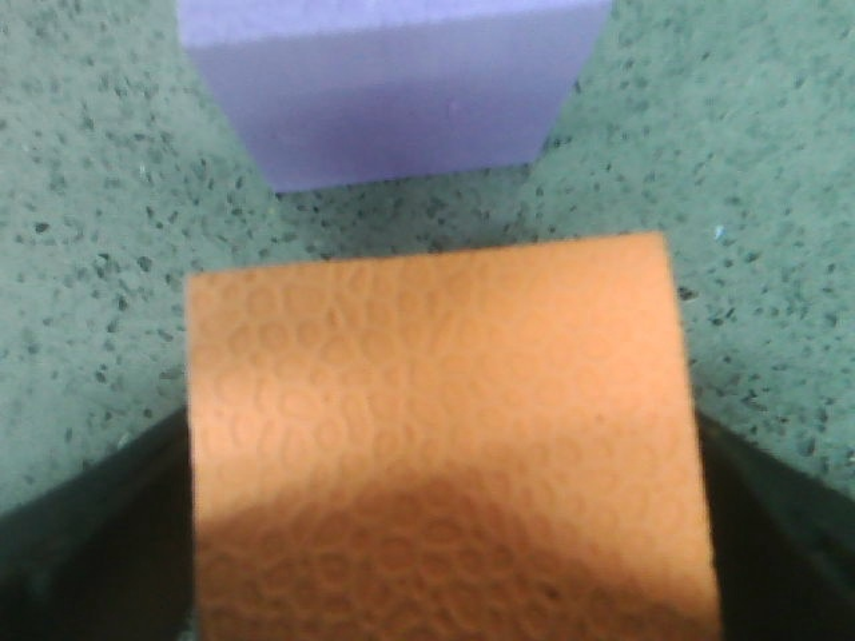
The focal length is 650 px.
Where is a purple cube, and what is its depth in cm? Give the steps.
Pixel: (339, 92)
Edges: (214, 95), (565, 95)
Apparent span = 565 - 214 = 351 px
Physical span ~ 6.0 cm
Distance = focal length * physical span / apparent span = 650 * 6.0 / 351 = 11.1 cm
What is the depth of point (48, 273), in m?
0.14
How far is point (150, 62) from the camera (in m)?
0.15
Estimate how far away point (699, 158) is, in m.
0.15
